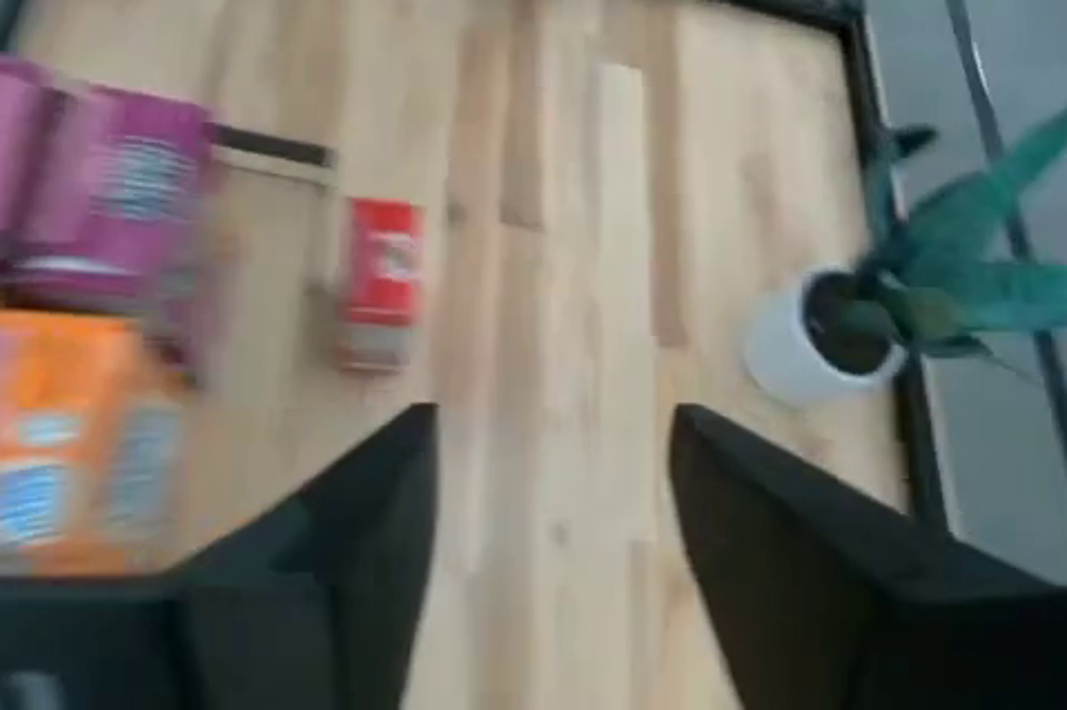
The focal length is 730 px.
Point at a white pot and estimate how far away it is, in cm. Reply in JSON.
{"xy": [796, 375], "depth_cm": 55.5}
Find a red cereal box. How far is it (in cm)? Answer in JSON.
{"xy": [384, 239], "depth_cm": 40.7}
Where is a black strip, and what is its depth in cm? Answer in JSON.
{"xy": [1048, 355], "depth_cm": 189.2}
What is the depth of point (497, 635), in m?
0.465
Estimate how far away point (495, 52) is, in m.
0.642
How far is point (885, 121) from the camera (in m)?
0.720
